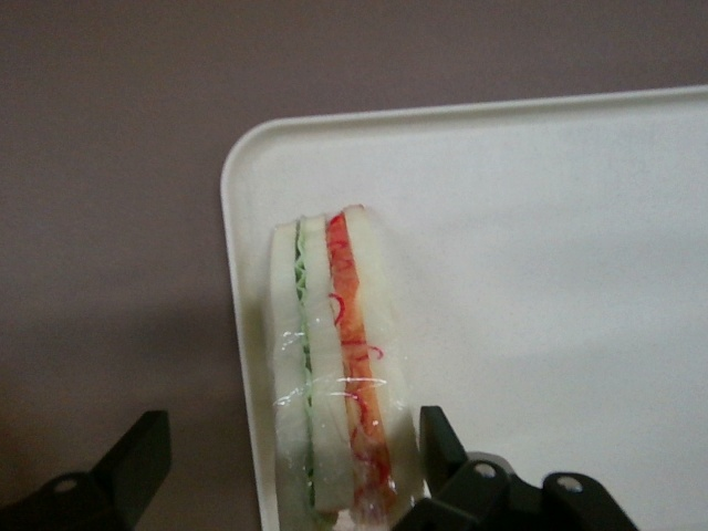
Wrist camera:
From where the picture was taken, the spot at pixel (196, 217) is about 22.4 centimetres away.
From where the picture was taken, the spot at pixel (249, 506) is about 23.5 centimetres away.
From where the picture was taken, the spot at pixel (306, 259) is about 17.3 centimetres away.
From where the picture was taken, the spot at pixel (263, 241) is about 22.4 centimetres away.
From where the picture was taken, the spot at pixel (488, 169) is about 23.0 centimetres away.
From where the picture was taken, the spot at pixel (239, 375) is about 23.0 centimetres away.
